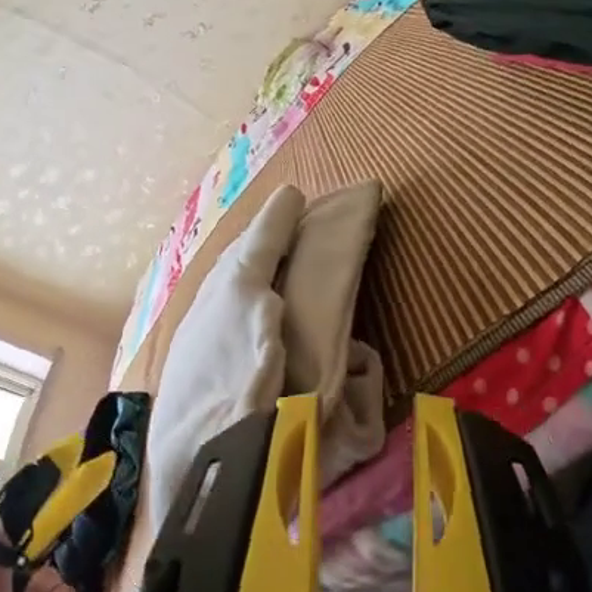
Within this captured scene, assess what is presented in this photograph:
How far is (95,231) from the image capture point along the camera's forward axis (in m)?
1.780

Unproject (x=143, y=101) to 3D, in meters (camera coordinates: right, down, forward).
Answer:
(-0.565, -0.739, 1.465)

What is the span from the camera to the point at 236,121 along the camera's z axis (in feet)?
5.057

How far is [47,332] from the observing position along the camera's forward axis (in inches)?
76.37

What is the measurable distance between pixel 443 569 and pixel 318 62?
4.028ft

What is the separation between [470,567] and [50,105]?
186.4 centimetres

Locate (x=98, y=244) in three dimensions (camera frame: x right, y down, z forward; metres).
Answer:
(-0.889, -0.265, 1.820)

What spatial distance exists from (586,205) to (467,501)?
21.6cm

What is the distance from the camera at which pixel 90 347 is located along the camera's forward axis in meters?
2.002

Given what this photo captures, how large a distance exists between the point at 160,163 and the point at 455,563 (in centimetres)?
176.3

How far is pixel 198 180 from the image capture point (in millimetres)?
1677

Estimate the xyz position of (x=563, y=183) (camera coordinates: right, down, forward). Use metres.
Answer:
(0.165, -0.081, 0.233)

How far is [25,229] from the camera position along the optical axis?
173.5 centimetres

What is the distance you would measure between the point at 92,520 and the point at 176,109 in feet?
4.568

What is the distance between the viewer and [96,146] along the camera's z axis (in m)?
1.556

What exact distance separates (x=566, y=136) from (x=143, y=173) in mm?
1645

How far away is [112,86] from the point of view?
141.7cm

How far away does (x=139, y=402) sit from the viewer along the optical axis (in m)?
0.817
